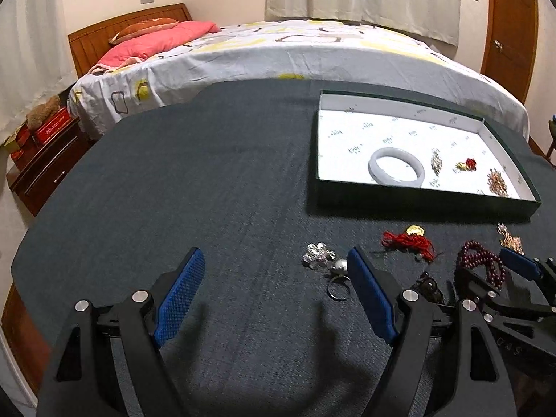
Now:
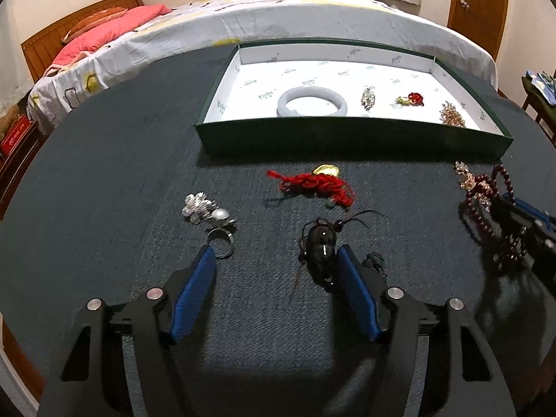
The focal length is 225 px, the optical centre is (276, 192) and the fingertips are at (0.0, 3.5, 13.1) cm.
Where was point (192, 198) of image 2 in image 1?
[313, 247]
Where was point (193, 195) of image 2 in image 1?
[314, 245]
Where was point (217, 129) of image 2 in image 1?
[335, 186]
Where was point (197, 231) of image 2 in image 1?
[316, 276]
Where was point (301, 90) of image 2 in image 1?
[386, 151]
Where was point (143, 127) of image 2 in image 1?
[233, 159]
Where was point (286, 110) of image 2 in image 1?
[378, 171]
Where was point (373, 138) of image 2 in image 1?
[447, 205]
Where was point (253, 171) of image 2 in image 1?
[358, 226]
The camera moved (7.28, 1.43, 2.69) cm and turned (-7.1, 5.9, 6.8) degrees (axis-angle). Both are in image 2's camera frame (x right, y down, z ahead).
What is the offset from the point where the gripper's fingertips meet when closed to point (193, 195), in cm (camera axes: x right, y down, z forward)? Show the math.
Match in image 1: (314, 245)
Lens distortion: small
Without the rotation = (314, 245) rotated by (7.1, -5.9, -6.8) degrees = (294, 212)
Disparity in x = 294 - 193 = 101 px
Pixels from centre = 294 - 276 = 18 px
Depth = (focal length * move right - pixels from centre * move ahead) / disparity = (225 * 7.28 - 18 * 2.69) / 101 = (1638 - 48.42) / 101 = 1589.58 / 101 = 15.7 cm
Right of the camera: about -6.1 cm
Down from the camera: about 0.2 cm
From the fingertips = (right, down, depth) - fingertips = (-6.1, 0.2, 15.7) - (0.0, 3.5, 13.1) = (-6.1, -3.3, 2.6) cm
Is that point where the fingertips would close? no
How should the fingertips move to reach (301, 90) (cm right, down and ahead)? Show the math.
Match in image 1: (386, 151)
Lens distortion: too large to triangulate
Estimated depth: about 22.5 cm
Right of the camera: about 2.6 cm
Down from the camera: about -11.1 cm
From the fingertips = (right, down, depth) - fingertips = (2.6, -11.1, 22.5) - (0.0, 3.5, 13.1) = (2.6, -14.6, 9.4) cm
Is that point where the fingertips would close? no
